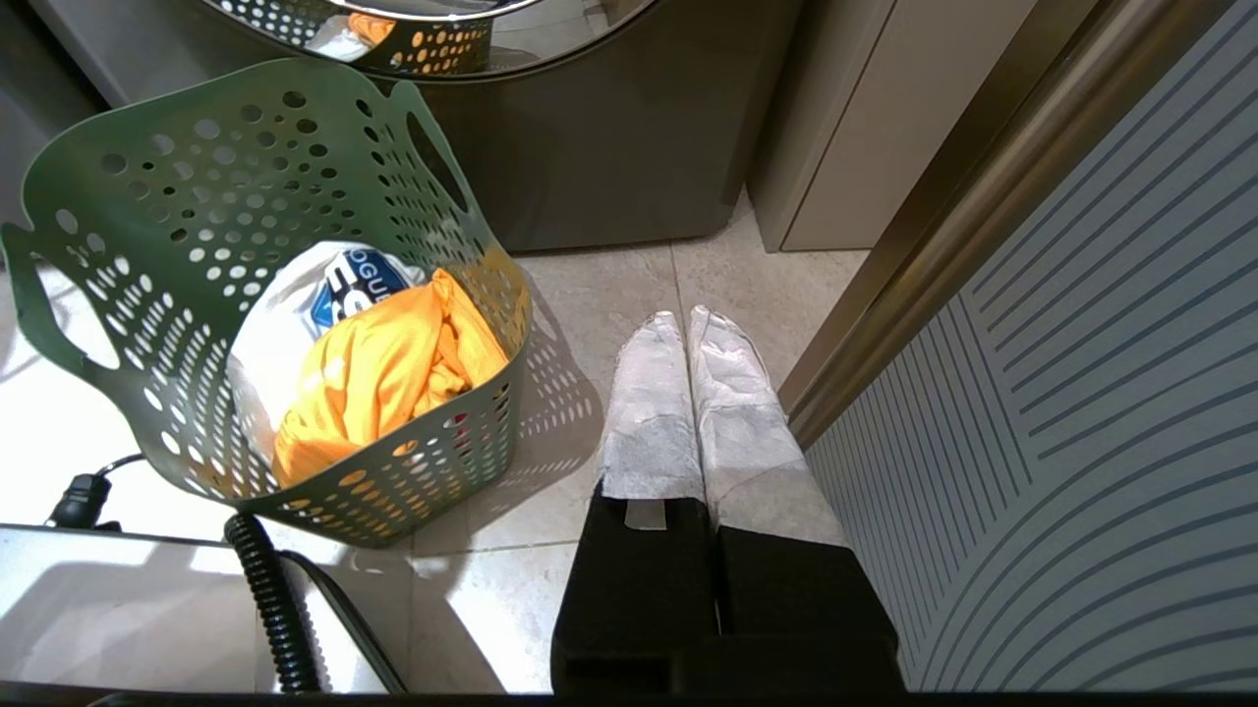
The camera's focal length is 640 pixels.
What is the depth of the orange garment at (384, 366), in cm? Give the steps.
Actual span ≈ 22.4 cm
Opposite edges: (275, 427), (481, 314)
Span in the image = sqrt((481 - 275)^2 + (427 - 314)^2) = 235 px
Distance = focal length * actual span / span in the image = 640 * 22.4 / 235 = 61.0 cm
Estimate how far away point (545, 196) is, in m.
0.767
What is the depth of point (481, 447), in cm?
58.3
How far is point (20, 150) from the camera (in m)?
0.645
